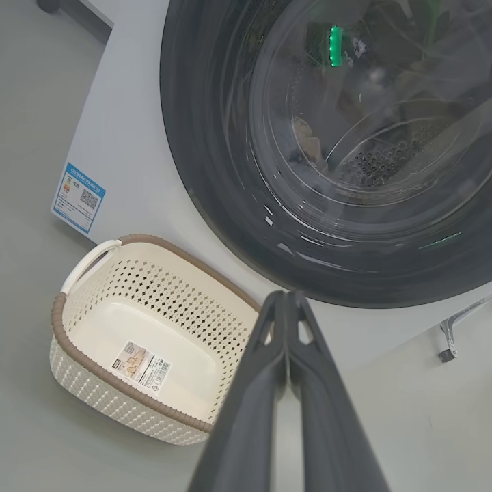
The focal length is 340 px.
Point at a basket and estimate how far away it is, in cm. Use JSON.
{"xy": [153, 318], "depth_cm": 57.6}
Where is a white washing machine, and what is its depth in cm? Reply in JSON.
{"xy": [380, 151], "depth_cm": 43.6}
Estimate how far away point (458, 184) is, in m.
0.405
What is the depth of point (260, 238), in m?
0.460
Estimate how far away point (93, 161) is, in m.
0.484
